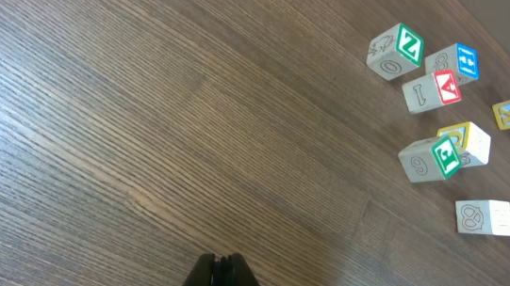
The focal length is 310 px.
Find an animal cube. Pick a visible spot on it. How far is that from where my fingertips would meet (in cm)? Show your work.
Where the fingertips would meet: pixel (221, 269), depth ≈ 9.5 cm
Animal cube: pixel (395, 54), depth ≈ 24.8 cm
Forward = object depth − fingertip depth = 24.8 − 9.5 = 15.3 cm
Right of the fingertips ≈ 14.1 cm
Down from the fingertips ≈ -12.2 cm
Distance = √(forward² + right² + down²) = √(15.3² + 14.1² + (-12.2)²) = 24.1 cm
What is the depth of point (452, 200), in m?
0.286
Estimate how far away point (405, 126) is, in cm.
27.6
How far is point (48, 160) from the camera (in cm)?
16.5
